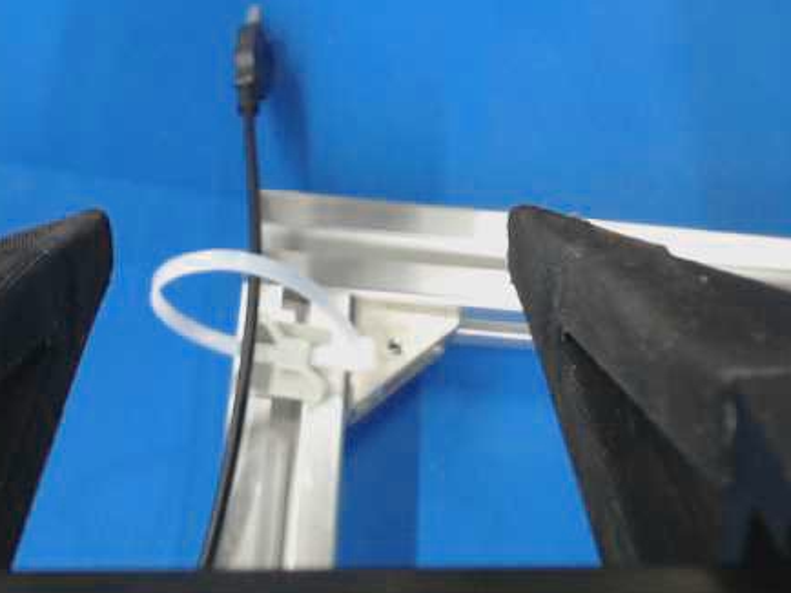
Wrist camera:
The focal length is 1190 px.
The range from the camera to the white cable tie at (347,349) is 29.2 centimeters.
